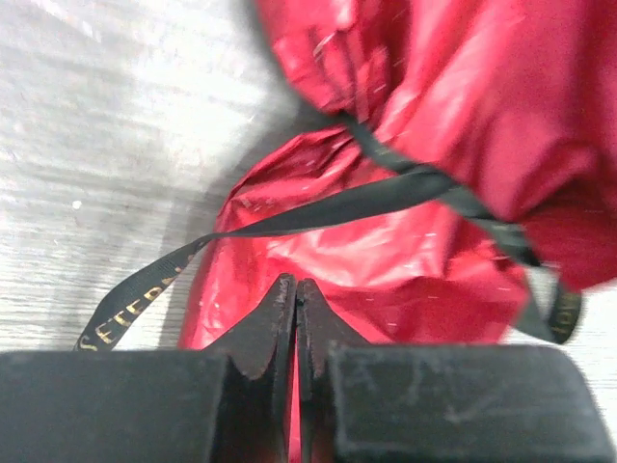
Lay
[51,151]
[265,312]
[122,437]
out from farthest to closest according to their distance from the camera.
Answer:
[51,151]
[265,312]
[122,437]

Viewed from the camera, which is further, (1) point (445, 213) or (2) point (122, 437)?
(1) point (445, 213)

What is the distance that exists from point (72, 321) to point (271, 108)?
0.137m

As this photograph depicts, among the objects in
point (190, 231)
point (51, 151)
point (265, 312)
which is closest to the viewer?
point (265, 312)

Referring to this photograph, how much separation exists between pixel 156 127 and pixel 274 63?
0.064 m

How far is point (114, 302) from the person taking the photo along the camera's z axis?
0.162m

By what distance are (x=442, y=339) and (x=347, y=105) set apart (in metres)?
0.119

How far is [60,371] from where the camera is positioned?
32 mm

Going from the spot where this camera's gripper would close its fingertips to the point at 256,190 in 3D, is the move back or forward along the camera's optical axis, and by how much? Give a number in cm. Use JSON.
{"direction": "forward", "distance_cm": 4.6}

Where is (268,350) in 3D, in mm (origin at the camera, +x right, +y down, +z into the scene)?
(-8, 23, 80)

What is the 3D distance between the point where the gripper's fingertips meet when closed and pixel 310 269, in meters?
0.062

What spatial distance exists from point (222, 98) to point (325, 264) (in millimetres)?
94

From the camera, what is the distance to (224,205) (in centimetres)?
20.1

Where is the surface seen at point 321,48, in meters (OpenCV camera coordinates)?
(0.005, -0.076, 0.174)

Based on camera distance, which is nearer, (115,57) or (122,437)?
(122,437)

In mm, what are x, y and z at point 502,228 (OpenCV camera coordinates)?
(84, -1, 181)

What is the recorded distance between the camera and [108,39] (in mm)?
170

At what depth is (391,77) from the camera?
173 millimetres

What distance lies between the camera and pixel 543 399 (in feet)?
0.104

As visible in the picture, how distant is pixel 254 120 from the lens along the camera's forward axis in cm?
20.2

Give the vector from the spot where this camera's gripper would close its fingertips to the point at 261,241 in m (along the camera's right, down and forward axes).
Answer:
(-0.017, -0.014, 0.048)

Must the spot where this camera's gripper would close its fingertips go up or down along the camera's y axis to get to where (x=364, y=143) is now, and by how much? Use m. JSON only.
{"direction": "up", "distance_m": 0.057}

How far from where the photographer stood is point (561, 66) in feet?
0.526

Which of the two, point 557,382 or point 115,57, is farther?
point 115,57

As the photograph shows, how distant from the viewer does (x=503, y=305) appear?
8.19 inches

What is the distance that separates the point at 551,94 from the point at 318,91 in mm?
95

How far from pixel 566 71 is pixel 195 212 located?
167 mm
